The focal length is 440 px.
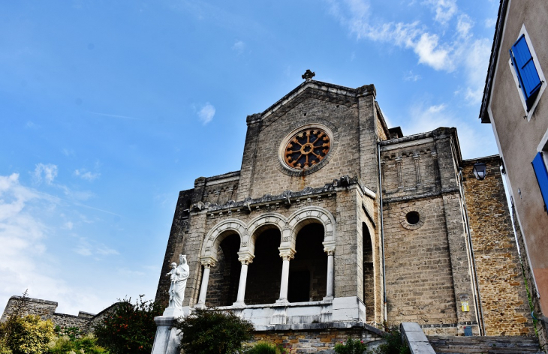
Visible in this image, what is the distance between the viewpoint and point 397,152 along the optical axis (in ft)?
63.2

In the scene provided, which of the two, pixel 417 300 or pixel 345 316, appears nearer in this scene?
pixel 345 316

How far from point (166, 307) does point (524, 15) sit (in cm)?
1317

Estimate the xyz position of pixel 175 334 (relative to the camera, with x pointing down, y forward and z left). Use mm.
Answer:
(4704, 13016, 2953)

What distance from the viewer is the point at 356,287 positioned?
13.4 meters

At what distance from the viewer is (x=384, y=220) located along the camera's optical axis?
1797cm

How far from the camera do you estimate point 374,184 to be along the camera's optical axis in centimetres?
1848

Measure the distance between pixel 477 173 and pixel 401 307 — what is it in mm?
6423

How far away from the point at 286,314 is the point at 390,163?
878 cm

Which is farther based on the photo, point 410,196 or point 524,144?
point 410,196

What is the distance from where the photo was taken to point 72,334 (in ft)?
69.8

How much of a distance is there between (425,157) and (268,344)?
11018 millimetres

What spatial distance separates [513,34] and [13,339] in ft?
64.0

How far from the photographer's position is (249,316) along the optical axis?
562 inches

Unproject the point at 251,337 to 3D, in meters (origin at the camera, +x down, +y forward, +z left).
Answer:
(4.67, 12.61, 0.64)

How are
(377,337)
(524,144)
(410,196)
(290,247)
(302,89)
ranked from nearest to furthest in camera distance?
1. (524,144)
2. (377,337)
3. (290,247)
4. (410,196)
5. (302,89)

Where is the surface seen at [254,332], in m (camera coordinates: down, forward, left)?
(4.93, 13.77, 0.63)

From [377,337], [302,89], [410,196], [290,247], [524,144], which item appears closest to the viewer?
[524,144]

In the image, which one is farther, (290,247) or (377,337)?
(290,247)

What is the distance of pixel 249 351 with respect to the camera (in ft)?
38.2

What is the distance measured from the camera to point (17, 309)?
1920 centimetres

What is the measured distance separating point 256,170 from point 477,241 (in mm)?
10478

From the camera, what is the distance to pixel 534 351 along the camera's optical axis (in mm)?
8977
